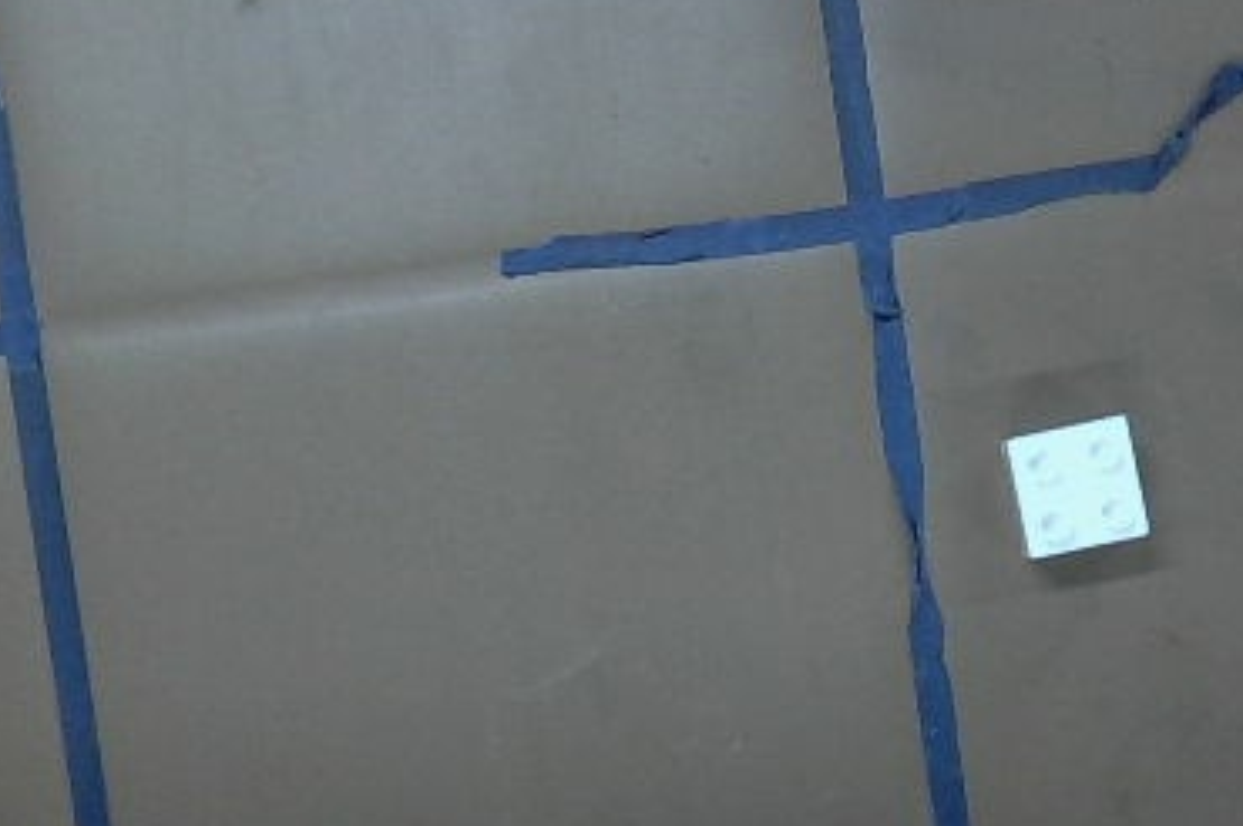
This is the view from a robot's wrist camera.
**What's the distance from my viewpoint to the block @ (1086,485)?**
0.408 m

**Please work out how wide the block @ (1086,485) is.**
0.033 m

